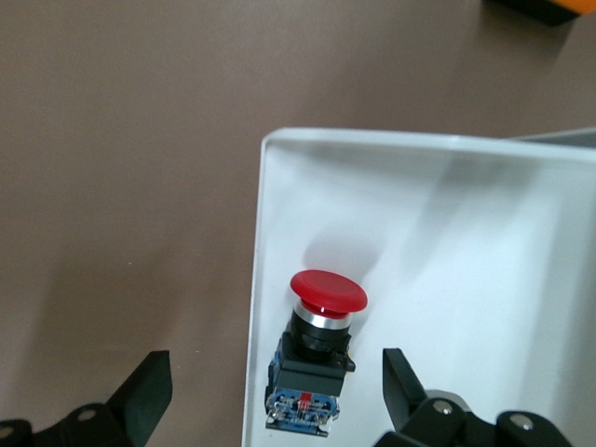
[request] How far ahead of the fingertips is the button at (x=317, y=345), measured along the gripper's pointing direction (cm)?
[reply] 1.6 cm
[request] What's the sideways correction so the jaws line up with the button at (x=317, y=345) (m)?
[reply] right 0.019 m
